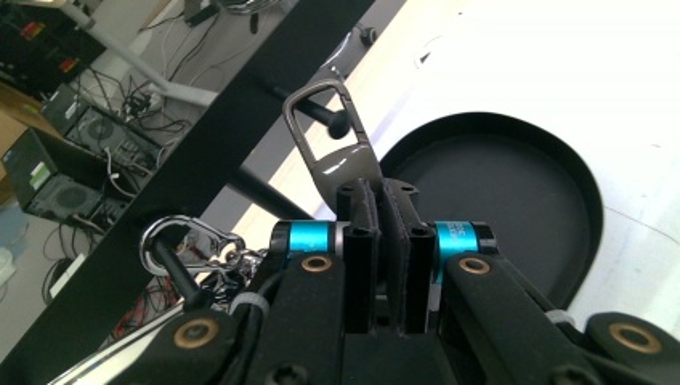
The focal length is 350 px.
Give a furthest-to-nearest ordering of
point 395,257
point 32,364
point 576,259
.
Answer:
point 576,259 → point 32,364 → point 395,257

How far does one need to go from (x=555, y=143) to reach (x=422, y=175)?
9.5cm

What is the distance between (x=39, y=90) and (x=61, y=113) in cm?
112.5

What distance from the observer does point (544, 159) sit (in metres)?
0.251

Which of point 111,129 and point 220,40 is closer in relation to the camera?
point 111,129

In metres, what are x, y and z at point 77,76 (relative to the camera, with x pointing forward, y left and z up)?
(2.126, 1.617, 0.717)

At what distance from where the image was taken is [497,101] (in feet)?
0.941

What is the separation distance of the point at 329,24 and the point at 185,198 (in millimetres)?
83

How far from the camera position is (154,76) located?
146.6 cm

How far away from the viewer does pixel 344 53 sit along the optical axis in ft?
4.191

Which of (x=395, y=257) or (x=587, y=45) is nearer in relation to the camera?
(x=395, y=257)

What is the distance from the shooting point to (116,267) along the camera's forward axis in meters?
0.117

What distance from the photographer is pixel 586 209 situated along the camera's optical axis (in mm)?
229

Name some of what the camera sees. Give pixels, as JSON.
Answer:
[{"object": "carabiner", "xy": [331, 133]}]

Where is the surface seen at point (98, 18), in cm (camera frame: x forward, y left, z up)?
(128.2, 89.7, 64.6)

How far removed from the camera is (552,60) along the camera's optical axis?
283 mm

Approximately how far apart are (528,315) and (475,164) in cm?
23.1

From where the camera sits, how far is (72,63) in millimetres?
2077
